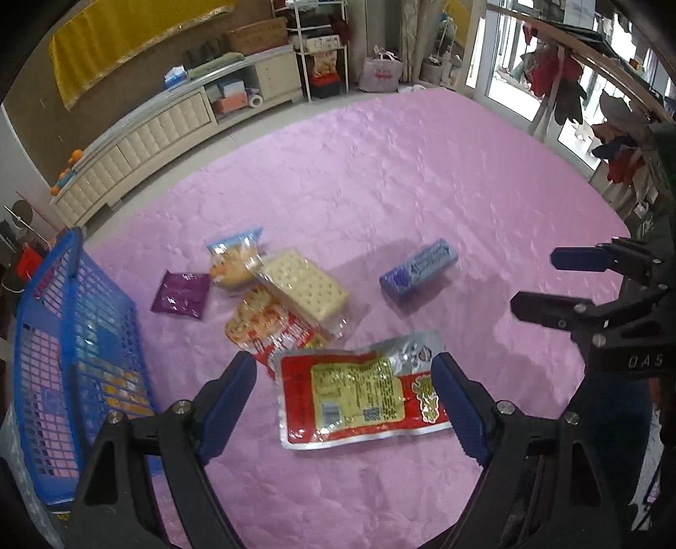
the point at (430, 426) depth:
6.7 inches
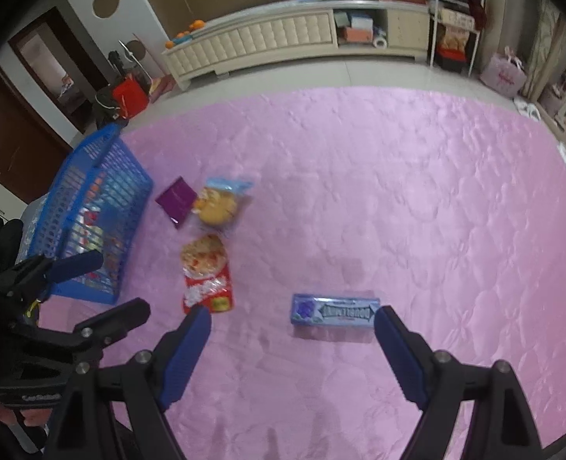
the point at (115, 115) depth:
53.5 inches
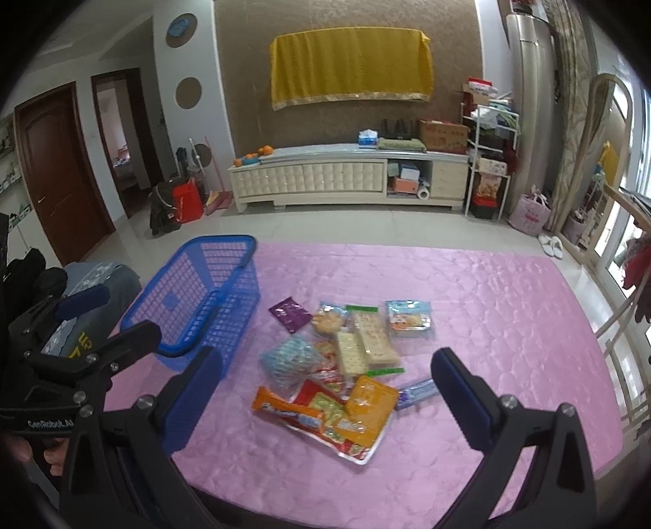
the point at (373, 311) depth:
16.6 inches
